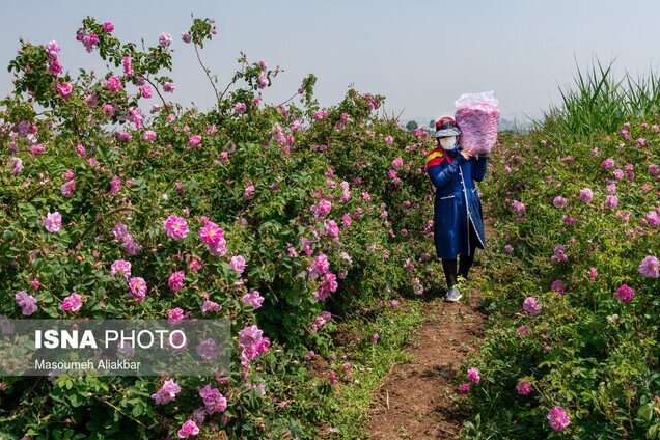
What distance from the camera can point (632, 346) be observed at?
3.00m

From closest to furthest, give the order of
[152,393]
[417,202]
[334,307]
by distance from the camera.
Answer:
[152,393] < [334,307] < [417,202]

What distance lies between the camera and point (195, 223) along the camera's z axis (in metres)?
3.08

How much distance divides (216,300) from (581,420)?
5.29 ft

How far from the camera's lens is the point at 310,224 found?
407 cm

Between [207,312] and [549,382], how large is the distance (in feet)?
5.61

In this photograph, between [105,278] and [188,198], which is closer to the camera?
[105,278]

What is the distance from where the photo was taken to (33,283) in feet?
8.48

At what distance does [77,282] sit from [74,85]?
215cm

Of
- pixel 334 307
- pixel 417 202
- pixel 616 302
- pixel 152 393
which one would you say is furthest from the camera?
pixel 417 202

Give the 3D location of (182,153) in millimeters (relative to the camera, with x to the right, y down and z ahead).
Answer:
(-1007, -456, 4916)

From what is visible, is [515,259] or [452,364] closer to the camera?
[452,364]

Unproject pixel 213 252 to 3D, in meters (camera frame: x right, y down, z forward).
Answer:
(-0.47, 0.13, 2.89)

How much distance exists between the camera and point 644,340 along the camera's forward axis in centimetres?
302

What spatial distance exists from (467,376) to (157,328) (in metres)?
1.96

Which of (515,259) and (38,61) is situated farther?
(515,259)

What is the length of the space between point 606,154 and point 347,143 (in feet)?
7.74

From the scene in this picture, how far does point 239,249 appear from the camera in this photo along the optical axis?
3.38 m

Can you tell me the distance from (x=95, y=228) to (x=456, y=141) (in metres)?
3.33

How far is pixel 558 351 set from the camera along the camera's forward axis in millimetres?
3314

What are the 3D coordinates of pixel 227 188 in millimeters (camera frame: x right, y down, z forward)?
(-608, -188, 4290)

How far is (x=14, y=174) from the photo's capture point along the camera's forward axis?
328 cm

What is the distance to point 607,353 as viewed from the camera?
3220 mm
